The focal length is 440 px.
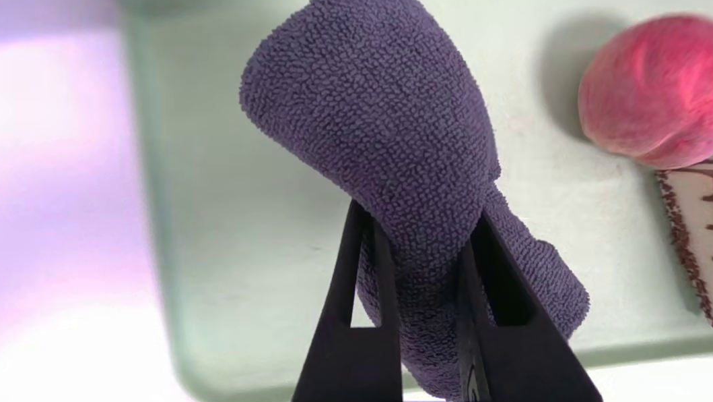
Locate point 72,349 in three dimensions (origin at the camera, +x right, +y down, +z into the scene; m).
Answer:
(-0.170, 0.089, 0.265)

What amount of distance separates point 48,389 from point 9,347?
1.34 inches

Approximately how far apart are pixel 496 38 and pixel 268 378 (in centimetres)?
24.0

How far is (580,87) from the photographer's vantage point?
0.735ft

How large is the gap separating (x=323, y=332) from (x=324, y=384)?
0.01 metres

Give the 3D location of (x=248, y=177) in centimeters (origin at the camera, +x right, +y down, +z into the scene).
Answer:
(-6.2, -1.3, 25.5)

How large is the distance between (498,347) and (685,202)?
22.0 centimetres

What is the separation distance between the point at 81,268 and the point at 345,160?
0.760 feet

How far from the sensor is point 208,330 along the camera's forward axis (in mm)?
261

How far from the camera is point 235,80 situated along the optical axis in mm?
252

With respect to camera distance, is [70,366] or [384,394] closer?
[384,394]

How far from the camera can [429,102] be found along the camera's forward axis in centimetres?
9.7

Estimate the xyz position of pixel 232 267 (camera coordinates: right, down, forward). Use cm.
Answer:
(-7.2, 3.9, 25.8)

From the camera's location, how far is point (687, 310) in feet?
0.82

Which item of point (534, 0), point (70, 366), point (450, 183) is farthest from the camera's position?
point (70, 366)

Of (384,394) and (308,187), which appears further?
(308,187)

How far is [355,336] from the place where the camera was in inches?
2.97

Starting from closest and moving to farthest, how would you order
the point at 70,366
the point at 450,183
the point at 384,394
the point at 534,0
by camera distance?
the point at 384,394
the point at 450,183
the point at 534,0
the point at 70,366

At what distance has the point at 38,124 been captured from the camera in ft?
0.85

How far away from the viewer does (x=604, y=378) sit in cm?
25.4

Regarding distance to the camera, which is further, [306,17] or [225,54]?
[225,54]

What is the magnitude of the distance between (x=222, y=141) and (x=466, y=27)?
154mm

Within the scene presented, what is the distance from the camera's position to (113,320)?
0.26m
